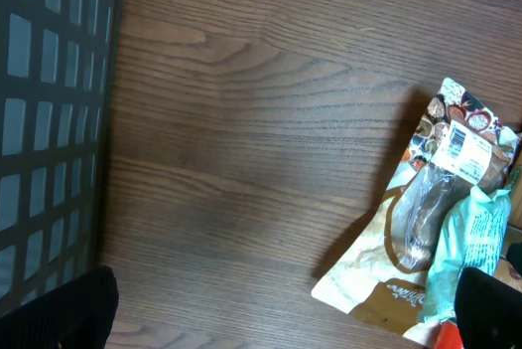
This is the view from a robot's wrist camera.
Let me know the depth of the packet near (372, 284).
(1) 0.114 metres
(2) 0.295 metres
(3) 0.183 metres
2
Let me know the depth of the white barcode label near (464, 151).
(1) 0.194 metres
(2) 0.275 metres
2
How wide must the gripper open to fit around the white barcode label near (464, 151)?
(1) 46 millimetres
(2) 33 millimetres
1
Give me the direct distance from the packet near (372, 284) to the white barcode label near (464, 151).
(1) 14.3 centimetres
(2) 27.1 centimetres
1
